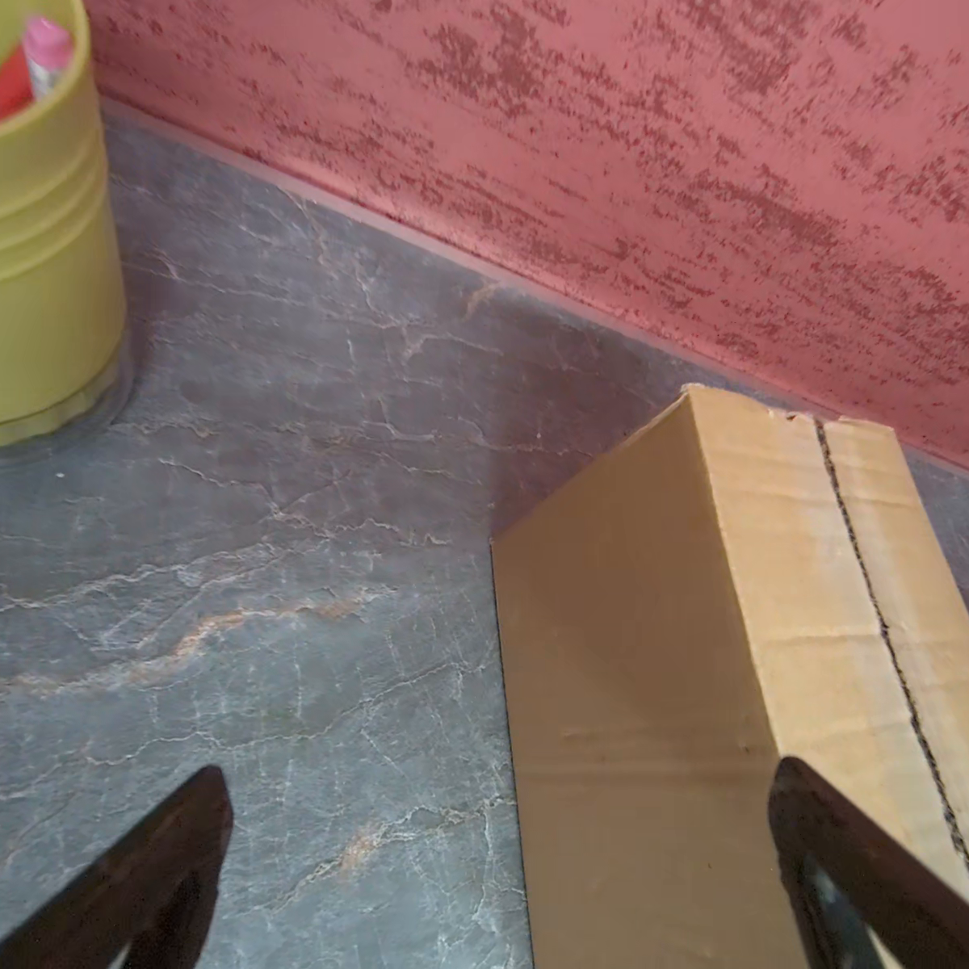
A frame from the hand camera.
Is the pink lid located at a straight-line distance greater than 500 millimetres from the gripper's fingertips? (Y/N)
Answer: N
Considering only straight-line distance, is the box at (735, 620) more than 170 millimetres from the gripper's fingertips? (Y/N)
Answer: N
